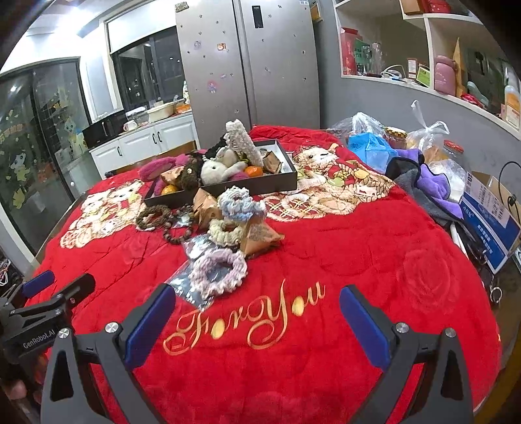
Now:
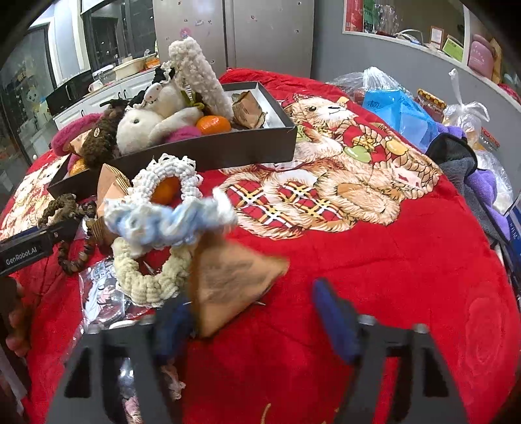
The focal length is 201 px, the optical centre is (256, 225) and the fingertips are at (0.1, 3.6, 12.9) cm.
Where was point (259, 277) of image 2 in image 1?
[270, 235]
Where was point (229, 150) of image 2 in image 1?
[263, 185]
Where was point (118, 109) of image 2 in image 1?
[198, 158]
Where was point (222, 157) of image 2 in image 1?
[260, 188]
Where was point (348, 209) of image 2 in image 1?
[323, 209]
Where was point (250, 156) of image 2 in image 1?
[274, 187]
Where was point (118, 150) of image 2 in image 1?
[202, 182]
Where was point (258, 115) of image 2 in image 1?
[277, 164]
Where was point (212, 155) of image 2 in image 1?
[255, 187]
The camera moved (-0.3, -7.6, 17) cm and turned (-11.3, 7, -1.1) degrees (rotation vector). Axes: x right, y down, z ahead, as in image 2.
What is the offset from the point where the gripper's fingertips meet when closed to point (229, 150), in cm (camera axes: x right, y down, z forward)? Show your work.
Match in image 1: (263, 185)
Lens distortion: too large to triangulate
Depth by eye ≈ 17.6 cm
Right of the camera ≈ -2.5 cm
Down from the camera ≈ -6.9 cm
From the fingertips = (right, down, depth) - fingertips = (-2.5, -6.9, 17.6) - (0.1, 3.6, 12.9) = (-2.6, -10.5, 4.7) cm
Is that point where the fingertips would close? no
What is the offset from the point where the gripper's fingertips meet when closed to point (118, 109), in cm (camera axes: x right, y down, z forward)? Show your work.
Match in image 1: (198, 158)
Lens distortion: too large to triangulate
Depth by eye ≈ 15.8 cm
Right of the camera ≈ -15.7 cm
Down from the camera ≈ -13.1 cm
From the fingertips = (right, down, depth) - fingertips = (-15.7, -13.1, 15.8) - (0.1, 3.6, 12.9) = (-15.8, -16.7, 2.9) cm
Is that point where the fingertips would close? no
